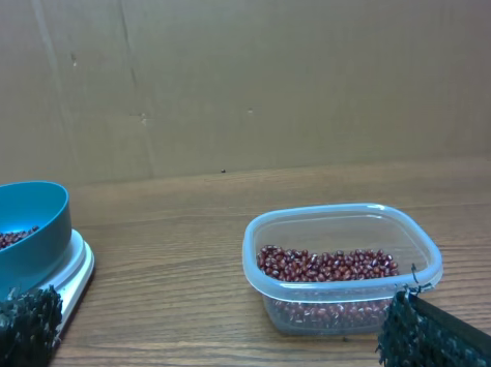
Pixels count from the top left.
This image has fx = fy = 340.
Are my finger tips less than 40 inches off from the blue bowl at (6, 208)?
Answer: Yes
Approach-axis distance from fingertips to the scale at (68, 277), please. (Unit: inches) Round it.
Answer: 8 inches
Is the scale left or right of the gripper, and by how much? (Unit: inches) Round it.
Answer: Left 7 inches
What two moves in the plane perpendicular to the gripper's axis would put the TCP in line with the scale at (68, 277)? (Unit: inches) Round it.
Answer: Left 7 inches; down 7 inches
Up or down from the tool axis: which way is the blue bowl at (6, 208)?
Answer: Down
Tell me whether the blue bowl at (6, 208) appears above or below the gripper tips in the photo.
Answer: Above
